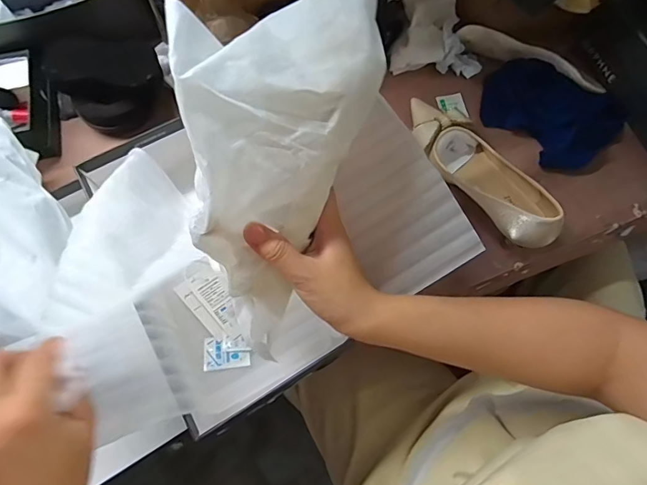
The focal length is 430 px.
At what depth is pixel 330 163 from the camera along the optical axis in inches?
12.12

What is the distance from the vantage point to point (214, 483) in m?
1.053

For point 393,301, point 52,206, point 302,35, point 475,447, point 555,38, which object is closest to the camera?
point 302,35

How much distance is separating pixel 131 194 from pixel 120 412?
18.2 cm

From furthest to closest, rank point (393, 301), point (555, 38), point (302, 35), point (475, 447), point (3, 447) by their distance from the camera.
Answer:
1. point (555, 38)
2. point (475, 447)
3. point (393, 301)
4. point (302, 35)
5. point (3, 447)

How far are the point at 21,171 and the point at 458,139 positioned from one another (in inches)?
19.16

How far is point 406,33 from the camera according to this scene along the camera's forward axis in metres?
0.555

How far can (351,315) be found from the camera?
32.4cm

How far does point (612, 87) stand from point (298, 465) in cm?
98.0

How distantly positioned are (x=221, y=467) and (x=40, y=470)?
0.887m

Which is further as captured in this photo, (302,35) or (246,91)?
(302,35)

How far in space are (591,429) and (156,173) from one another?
1.349ft

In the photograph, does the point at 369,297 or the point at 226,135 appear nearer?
the point at 226,135

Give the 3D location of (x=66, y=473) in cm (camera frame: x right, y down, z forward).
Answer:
(-15.3, 13.7, 28.0)

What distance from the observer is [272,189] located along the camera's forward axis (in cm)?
29.1

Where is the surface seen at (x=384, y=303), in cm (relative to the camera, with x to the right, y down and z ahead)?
(4.7, 4.6, 33.2)

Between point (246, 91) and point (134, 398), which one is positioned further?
point (134, 398)

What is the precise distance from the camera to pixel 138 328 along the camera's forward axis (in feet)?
1.280

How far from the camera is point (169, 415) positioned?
0.370m

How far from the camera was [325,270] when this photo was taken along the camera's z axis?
1.037ft

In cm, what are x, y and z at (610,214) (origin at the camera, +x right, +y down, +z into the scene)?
(36.4, -3.7, 52.4)

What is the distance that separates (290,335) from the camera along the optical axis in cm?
47.7

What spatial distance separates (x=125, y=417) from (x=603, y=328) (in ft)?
1.200
